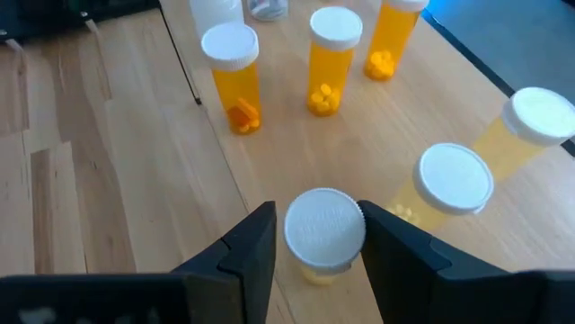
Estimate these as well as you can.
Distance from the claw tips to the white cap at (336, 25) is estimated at 9.4 centimeters.
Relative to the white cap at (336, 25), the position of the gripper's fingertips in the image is lower.
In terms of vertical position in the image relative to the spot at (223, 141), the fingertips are further down.
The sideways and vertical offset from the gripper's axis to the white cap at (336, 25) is 1.1 centimeters right and 6.9 centimeters up.
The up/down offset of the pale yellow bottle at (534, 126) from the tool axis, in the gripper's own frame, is 2.9 centimeters up.
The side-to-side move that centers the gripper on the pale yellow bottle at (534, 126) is 8.6 centimeters right.
